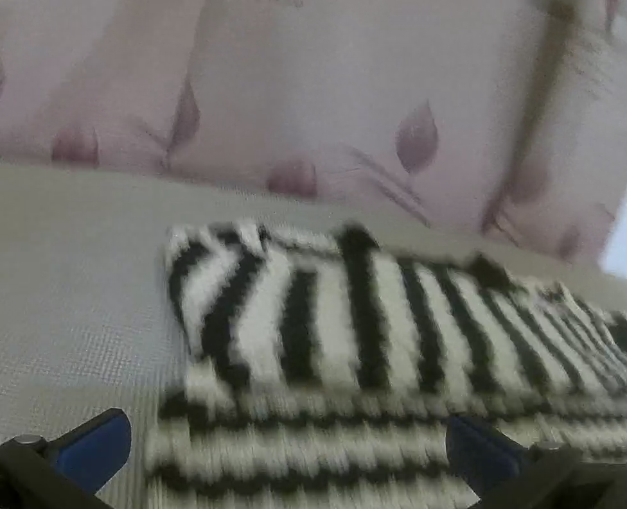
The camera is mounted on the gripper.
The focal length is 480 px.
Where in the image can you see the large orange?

large orange not visible

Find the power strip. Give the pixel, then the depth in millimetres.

not visible

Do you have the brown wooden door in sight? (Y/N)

N

Nearer to camera: the soft leaf-printed cloth curtain seen at (297, 63), or the surface at (604, 256)?

the soft leaf-printed cloth curtain seen at (297, 63)

